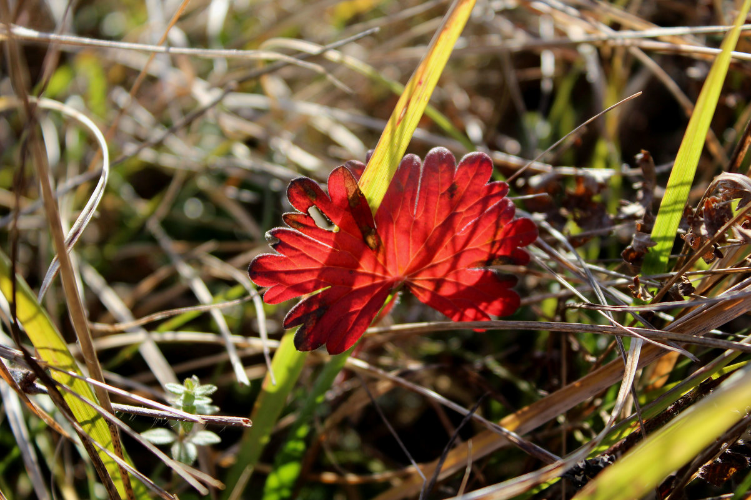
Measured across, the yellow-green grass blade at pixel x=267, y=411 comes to 0.004 m.
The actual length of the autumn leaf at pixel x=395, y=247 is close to 0.038 m.
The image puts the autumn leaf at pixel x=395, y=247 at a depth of 0.092 m.
